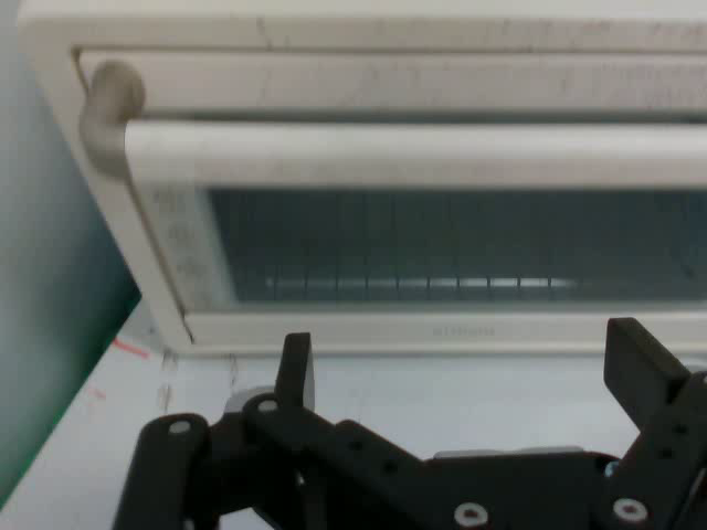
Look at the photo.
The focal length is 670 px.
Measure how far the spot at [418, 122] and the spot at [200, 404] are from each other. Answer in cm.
~31 centimetres
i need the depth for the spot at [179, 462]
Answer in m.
Approximately 0.12 metres.
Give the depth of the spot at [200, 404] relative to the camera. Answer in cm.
It's about 51 centimetres away.
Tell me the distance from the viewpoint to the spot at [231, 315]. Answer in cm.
About 48 centimetres from the camera.
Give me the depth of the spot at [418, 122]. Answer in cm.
29 centimetres, roughly.
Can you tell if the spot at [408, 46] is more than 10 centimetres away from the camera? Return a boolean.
true
